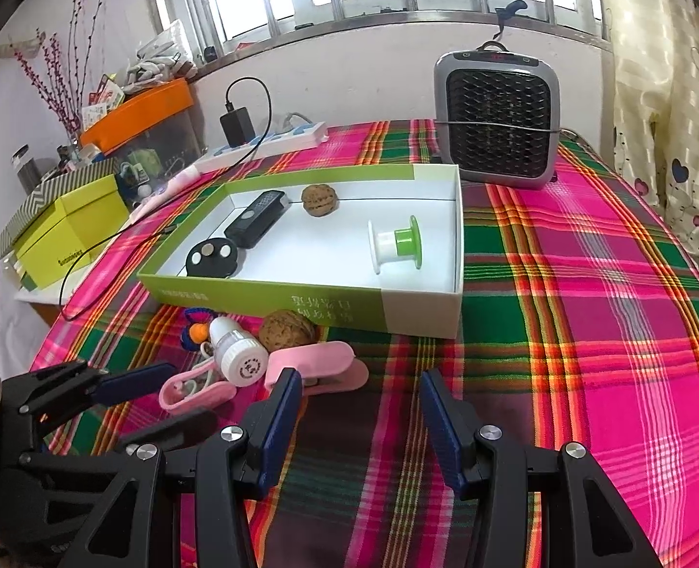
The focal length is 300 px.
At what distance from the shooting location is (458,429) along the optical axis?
74 mm

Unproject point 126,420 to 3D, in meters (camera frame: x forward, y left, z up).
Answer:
(0.146, 0.154, -0.090)

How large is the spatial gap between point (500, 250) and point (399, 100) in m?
0.455

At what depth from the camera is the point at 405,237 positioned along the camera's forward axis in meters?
0.181

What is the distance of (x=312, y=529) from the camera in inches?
3.69

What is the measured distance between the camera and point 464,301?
0.166 m

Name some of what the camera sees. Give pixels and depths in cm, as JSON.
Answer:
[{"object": "pink clip", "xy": [319, 366], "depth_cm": 12.8}]

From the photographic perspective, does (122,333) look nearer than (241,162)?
Yes

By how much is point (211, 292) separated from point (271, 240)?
8.4 cm

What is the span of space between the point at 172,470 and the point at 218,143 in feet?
2.445

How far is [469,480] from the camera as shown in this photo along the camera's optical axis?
0.060 m

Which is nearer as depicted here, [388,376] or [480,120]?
[388,376]

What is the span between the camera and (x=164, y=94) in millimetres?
427

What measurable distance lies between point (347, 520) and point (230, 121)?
1.786 ft

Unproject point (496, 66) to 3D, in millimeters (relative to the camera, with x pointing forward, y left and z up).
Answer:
(175, -118, 182)

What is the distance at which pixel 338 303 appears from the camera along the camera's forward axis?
0.152 meters

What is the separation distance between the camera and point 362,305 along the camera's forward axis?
14.7 cm

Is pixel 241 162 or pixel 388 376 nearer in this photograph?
pixel 388 376
